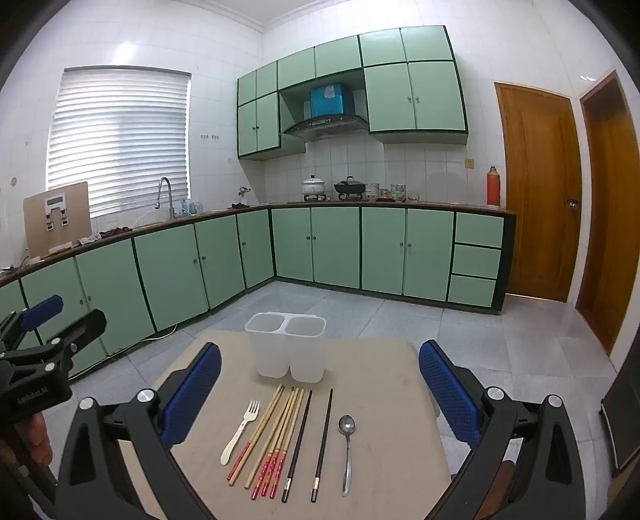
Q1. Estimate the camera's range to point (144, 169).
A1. Somewhere near 1.60 meters.

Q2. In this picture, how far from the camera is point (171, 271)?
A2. It's 1.50 meters away.

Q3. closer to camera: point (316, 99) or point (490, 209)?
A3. I'd say point (490, 209).

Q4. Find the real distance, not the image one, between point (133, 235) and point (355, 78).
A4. ~2.24 meters

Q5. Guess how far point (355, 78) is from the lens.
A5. Maybe 1.73 meters.

